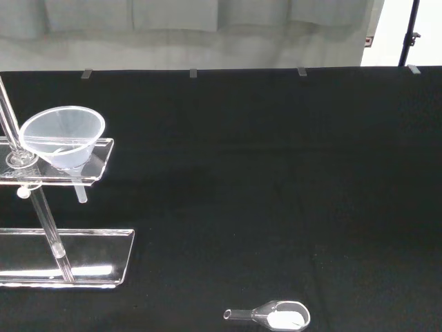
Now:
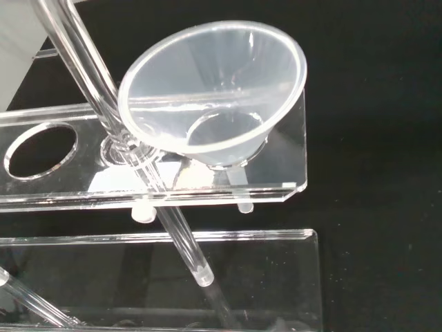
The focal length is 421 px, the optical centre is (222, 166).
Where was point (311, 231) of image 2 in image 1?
[132, 230]
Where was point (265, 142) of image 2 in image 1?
[89, 159]
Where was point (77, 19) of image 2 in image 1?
[5, 98]
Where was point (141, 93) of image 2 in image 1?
[32, 134]
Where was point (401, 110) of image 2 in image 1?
[203, 169]
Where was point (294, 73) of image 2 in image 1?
[99, 128]
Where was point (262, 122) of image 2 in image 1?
[89, 152]
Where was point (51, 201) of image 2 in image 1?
out of view
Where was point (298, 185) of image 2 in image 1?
[96, 177]
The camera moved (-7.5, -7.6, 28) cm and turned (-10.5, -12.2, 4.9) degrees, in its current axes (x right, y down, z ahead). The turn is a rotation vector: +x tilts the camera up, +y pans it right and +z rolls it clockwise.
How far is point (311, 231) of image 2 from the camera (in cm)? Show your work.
In image 1: (132, 230)
Lens distortion: small
Corrected for the turn = (132, 230) rotated by (10.5, 12.2, -4.9) degrees = (226, 155)
Parallax in x = 226 - 311 = -85 px
Pixels from centre = 226 - 222 = 4 px
Depth = (focal length × move right - pixels from centre × move ahead) / parallax = (421 × (-7.5) - 4 × 28) / (-85) = (-3157.5 - 112) / (-85) = -3269.5 / (-85) = 38.5 cm
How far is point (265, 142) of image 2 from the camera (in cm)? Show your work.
In image 1: (89, 159)
Lens distortion: small
Corrected for the turn = (89, 159) rotated by (10.5, 12.2, -4.9) degrees = (178, 90)
Parallax in x = 178 - 265 = -87 px
Pixels from centre = 178 - 222 = -44 px
Depth = (focal length × move right - pixels from centre × move ahead) / parallax = (421 × (-7.5) - (-44) × 28) / (-87) = (-3157.5 - (-1232)) / (-87) = -1925.5 / (-87) = 22.1 cm
